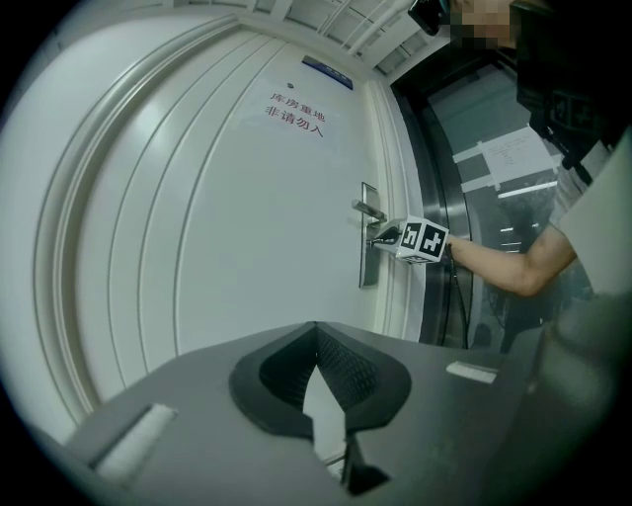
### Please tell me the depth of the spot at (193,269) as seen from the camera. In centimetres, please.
23.0 cm

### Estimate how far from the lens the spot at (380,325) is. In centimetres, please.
41.1 cm

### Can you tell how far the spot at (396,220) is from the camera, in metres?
0.346 m

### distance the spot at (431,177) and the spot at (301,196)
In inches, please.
26.3 in

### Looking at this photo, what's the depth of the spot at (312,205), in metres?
0.358 m

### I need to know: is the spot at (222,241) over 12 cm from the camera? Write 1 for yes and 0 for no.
1

